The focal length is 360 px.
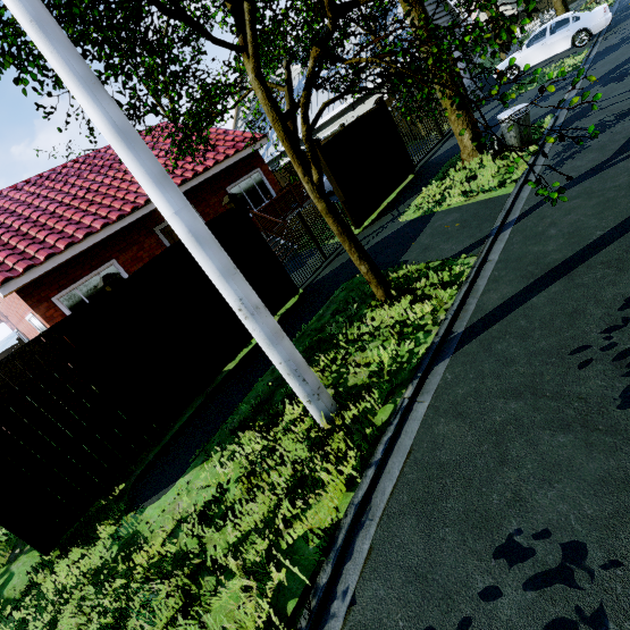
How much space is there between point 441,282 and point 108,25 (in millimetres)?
4956

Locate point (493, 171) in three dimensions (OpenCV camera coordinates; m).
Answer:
(4.08, -3.28, 8.28)

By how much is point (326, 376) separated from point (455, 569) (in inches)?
115

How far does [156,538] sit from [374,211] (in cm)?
930

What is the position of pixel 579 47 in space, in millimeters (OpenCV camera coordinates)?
(11404, -11562, 15570)

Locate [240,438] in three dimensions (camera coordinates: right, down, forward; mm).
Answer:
(-1006, 1658, 4896)

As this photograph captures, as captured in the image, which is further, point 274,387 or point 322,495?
point 274,387

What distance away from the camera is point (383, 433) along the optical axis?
3834 millimetres

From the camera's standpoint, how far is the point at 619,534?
7.09 feet

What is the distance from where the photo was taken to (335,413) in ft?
13.7

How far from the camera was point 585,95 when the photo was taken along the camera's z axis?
101 inches

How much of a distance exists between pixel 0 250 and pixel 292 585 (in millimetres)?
11361

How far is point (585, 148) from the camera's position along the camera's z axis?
6.89 metres

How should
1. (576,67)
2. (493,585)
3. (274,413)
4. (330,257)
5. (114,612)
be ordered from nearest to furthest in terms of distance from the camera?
(493,585)
(114,612)
(274,413)
(330,257)
(576,67)

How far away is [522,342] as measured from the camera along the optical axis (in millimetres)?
3787

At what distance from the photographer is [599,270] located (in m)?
4.02

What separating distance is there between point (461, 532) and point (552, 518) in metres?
0.60

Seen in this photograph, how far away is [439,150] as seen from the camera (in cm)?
1338

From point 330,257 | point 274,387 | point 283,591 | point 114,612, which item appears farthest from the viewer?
point 330,257

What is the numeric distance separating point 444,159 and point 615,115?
4914 millimetres

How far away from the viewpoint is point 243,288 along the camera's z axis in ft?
11.5

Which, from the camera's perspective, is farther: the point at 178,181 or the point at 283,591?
the point at 178,181

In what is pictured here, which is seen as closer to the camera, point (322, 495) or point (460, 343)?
point (322, 495)
